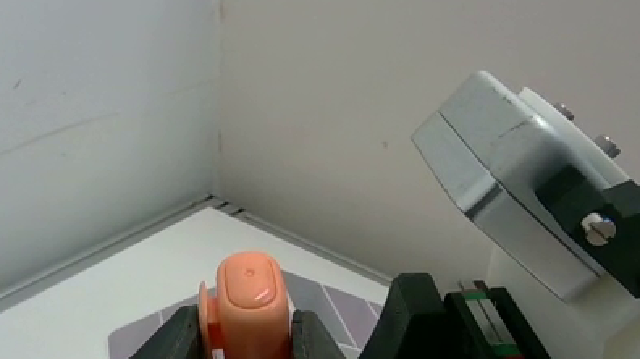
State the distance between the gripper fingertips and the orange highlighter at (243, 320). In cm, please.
2.8 centimeters.
